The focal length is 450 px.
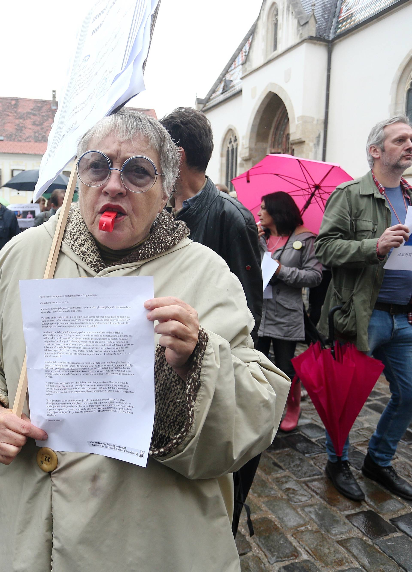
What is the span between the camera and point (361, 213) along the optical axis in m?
3.07

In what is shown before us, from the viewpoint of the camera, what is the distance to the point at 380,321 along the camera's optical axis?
3.04 metres

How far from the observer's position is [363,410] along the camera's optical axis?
4.61 meters

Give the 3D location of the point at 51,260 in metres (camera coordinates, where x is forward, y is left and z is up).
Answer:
(1.27, 0.43, 0.07)

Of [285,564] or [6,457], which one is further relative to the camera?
[285,564]

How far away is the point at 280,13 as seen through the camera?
1656 centimetres

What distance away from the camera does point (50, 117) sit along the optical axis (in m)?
40.7

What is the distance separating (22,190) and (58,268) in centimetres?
1399

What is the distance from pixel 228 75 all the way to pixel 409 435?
2297 cm

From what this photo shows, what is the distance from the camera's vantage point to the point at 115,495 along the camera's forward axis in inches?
47.8

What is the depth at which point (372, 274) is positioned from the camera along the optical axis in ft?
9.97

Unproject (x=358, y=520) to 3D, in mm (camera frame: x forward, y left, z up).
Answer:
(2807, -949, -1455)

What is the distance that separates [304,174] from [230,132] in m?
17.3

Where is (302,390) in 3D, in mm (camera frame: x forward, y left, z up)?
(5215, -1117, -1204)

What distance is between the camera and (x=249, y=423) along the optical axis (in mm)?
1261

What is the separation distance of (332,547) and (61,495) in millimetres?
1971

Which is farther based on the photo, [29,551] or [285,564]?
[285,564]

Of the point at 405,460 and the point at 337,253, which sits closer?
the point at 337,253

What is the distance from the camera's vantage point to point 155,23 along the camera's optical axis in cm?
118

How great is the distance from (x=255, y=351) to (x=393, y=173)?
7.01 ft

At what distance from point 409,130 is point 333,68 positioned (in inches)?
507

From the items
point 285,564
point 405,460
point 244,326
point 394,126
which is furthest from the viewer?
point 405,460

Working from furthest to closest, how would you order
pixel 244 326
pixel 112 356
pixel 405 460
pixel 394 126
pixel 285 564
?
pixel 405 460, pixel 394 126, pixel 285 564, pixel 244 326, pixel 112 356
